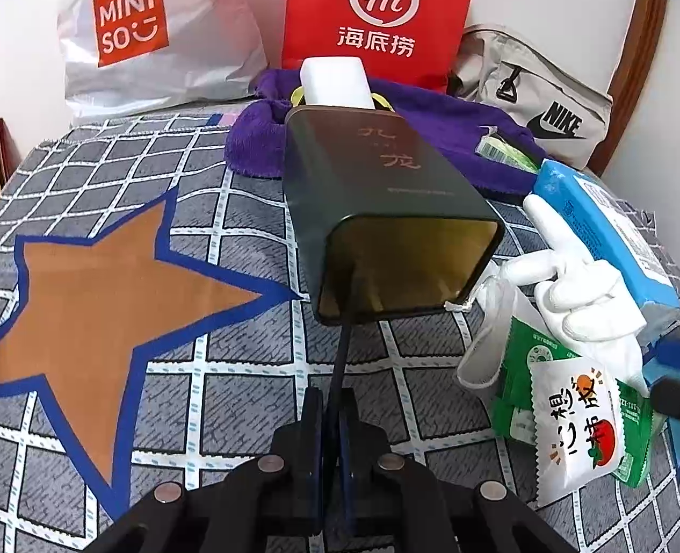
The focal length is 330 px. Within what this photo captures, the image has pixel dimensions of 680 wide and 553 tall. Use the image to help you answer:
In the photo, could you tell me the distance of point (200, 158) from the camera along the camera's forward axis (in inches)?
9.19

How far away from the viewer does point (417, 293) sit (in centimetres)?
15.0

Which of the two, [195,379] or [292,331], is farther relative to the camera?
[292,331]

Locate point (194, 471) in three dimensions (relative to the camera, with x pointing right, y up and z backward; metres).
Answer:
(-0.051, -0.067, -0.093)

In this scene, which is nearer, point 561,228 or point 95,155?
point 561,228

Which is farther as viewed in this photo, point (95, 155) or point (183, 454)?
point (95, 155)

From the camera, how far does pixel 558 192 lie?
22.4 cm

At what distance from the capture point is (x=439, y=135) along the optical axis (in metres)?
0.350

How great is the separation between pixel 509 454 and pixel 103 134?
415 millimetres

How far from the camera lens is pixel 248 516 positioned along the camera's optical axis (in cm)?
5.4

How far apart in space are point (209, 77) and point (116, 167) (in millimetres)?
154

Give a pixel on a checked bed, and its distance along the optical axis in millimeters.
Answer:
[236, 382], 121 millimeters

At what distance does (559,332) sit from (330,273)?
0.413 ft

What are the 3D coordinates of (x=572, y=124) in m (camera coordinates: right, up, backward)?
(0.385, 0.265, -0.405)

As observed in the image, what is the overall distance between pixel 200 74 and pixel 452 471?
39.6 centimetres

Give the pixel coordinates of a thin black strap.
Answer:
(340, 355)

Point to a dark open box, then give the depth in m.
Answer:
[386,221], 0.113 m

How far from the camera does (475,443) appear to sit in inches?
4.65

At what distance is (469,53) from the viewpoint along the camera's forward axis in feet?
1.290

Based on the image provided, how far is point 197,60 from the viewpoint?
27.1cm
